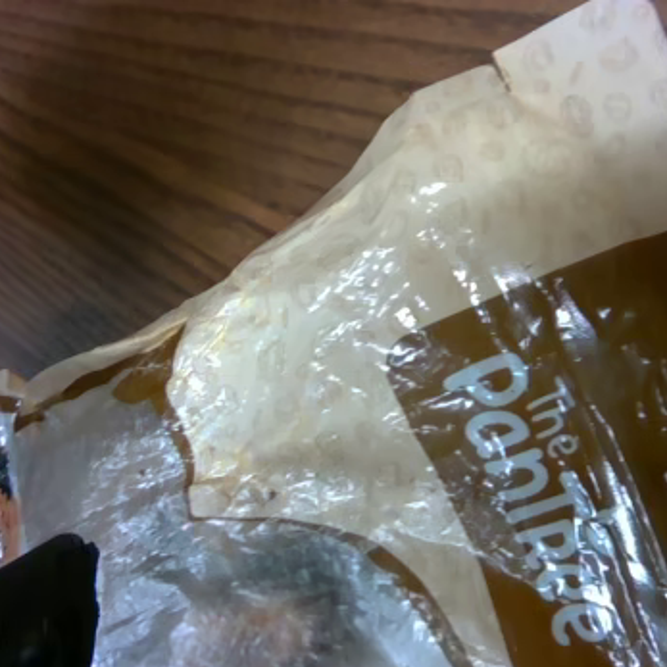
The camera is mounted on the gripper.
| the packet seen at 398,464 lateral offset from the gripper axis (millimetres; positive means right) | -1 |
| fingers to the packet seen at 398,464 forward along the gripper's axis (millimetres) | 29 |
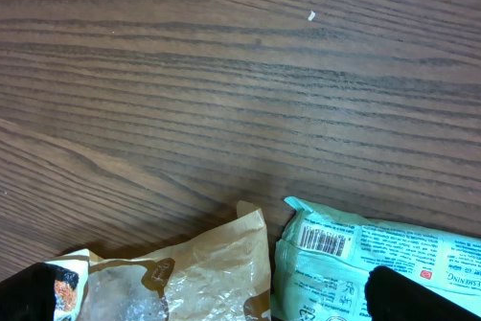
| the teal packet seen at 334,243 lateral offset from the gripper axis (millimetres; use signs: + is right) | 67 |
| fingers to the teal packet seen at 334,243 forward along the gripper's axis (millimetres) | 74 |
